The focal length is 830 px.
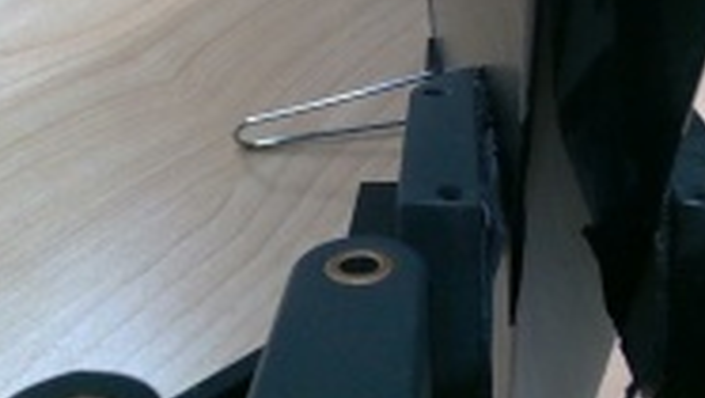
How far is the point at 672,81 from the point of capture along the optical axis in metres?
0.067

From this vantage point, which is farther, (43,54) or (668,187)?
(43,54)

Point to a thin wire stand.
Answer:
(320,119)

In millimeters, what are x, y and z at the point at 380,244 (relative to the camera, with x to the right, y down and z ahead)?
(3, 4, 79)

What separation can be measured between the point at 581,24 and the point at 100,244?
0.711 ft

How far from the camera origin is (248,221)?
27.3 centimetres

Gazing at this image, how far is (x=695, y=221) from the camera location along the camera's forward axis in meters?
0.076

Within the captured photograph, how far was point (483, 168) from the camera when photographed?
0.090 meters

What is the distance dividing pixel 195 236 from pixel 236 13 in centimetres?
9.9

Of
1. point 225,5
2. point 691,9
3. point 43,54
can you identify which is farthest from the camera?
point 225,5

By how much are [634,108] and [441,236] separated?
2.3 cm

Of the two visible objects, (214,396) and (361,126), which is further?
(361,126)

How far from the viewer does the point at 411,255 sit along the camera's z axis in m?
0.077

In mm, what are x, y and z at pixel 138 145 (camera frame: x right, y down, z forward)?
(-69, -18, 281)

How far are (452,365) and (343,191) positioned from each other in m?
0.203

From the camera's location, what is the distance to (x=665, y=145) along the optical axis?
7.2cm

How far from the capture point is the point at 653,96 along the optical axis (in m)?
0.068

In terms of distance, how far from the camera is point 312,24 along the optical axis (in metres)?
0.325
